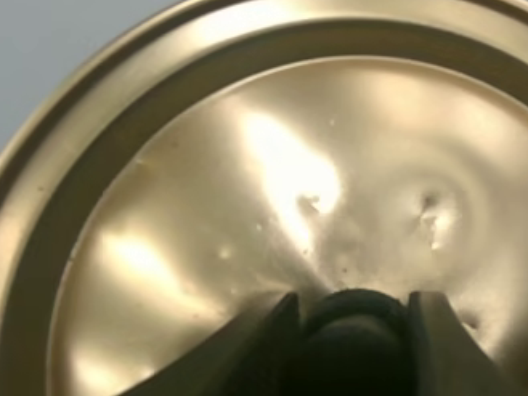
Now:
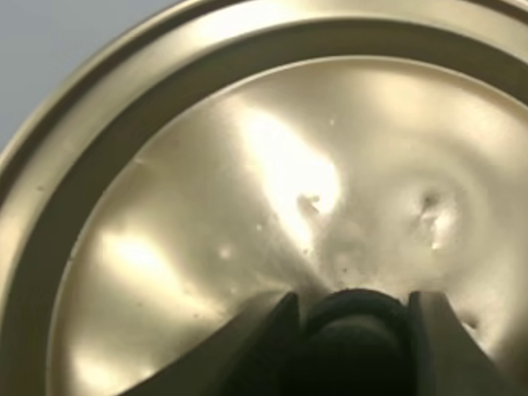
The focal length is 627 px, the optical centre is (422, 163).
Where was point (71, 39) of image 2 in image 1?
[59, 29]
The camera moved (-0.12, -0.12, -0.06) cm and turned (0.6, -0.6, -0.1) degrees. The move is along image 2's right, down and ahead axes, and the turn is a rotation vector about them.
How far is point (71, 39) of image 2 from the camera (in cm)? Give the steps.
Same point in image 1: (59, 29)
Lens distortion: small
With the camera's turn undone = (59, 29) rotated by (-0.6, 0.6, 0.1) degrees = (69, 36)
Disparity in y = 36 - 39 = -3 px, too small to triangulate
Depth by eye ≈ 31.5 cm
